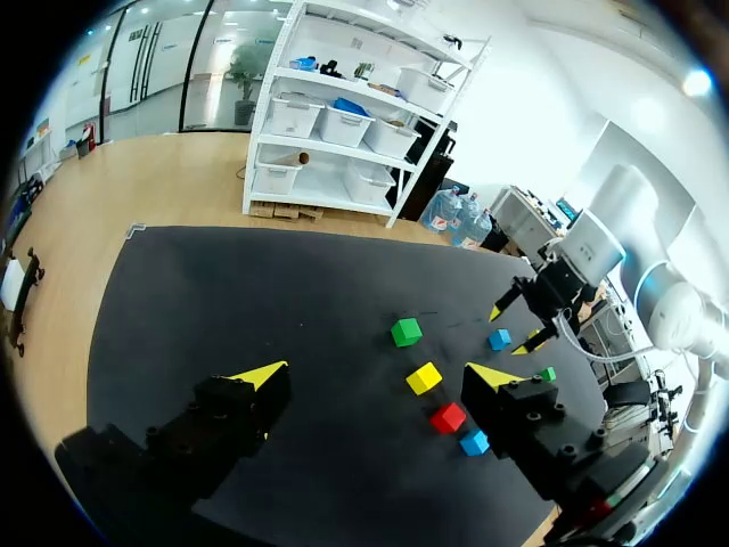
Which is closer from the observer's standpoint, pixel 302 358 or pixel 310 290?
pixel 302 358

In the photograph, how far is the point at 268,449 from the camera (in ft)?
0.596

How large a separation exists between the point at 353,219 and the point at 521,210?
2.379m

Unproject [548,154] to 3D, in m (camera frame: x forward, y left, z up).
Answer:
(2.104, -2.149, 1.544)

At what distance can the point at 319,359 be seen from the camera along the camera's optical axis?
27.8 cm

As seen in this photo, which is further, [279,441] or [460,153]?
[460,153]

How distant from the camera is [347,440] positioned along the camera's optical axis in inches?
8.77

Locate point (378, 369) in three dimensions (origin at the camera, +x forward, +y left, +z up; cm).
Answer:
(30.1, -0.4, -12.0)

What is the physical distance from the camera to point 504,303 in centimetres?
39.5

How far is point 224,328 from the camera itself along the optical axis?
9.65 inches

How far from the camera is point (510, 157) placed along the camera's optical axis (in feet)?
6.938

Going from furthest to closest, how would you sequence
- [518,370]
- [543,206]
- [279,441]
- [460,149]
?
[543,206] → [460,149] → [518,370] → [279,441]

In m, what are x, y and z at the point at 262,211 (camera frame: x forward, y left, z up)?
(1.405, 0.738, 0.440)

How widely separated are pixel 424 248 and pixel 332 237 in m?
0.218

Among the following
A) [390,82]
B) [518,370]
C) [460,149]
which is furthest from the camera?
[460,149]

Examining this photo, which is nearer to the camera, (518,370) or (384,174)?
(518,370)

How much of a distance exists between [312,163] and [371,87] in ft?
2.668

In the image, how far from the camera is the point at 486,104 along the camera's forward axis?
1.618 metres

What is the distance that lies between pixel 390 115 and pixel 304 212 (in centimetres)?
102.6

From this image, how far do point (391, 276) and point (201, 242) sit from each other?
0.334 m

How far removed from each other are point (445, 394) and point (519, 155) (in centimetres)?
283.2

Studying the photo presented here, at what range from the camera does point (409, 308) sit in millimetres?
397

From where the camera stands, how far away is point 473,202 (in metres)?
2.037
